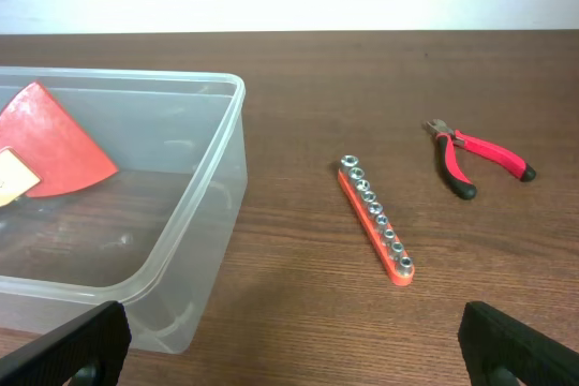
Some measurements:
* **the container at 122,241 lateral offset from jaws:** 13.8 centimeters to the left.
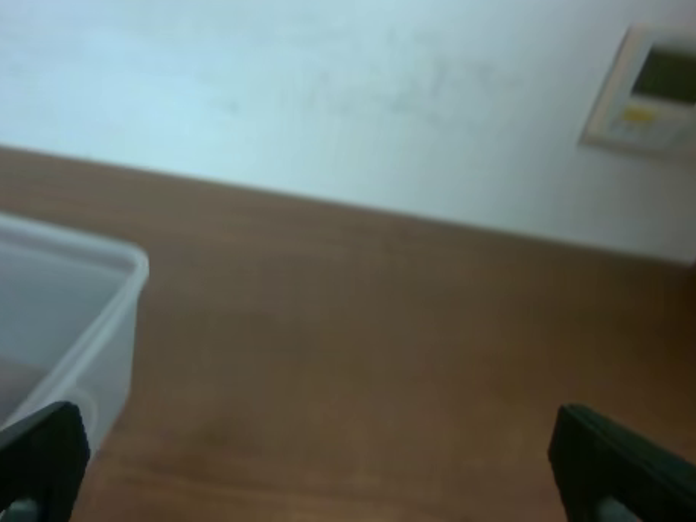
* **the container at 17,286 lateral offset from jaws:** 17.5 centimeters to the left.
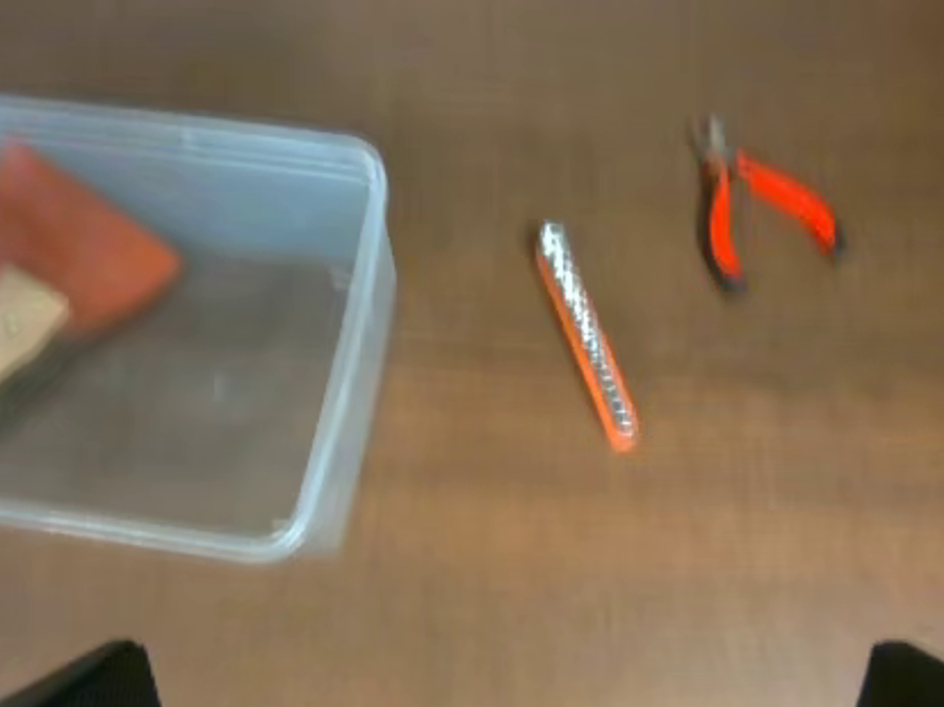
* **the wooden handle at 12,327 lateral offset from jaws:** 25.2 centimeters to the left.
